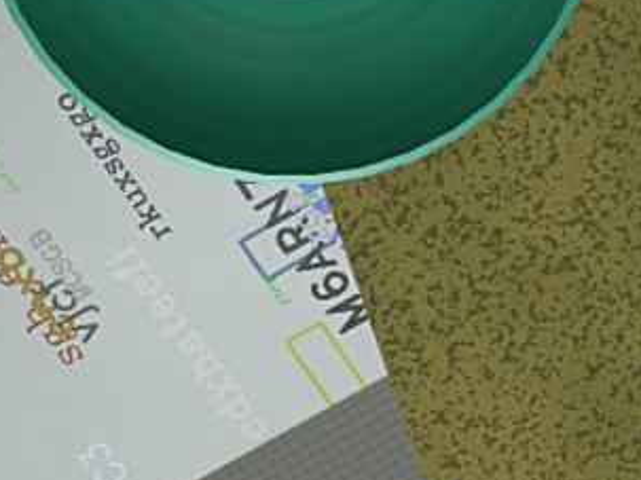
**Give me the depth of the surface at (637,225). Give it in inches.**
20.0 in

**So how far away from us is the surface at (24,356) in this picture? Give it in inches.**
20.5 in

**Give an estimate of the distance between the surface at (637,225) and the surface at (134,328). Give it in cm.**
19.4 cm

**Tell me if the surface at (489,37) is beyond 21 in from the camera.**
no

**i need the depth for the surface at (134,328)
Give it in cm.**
51.8 cm

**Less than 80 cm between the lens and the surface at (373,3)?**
yes

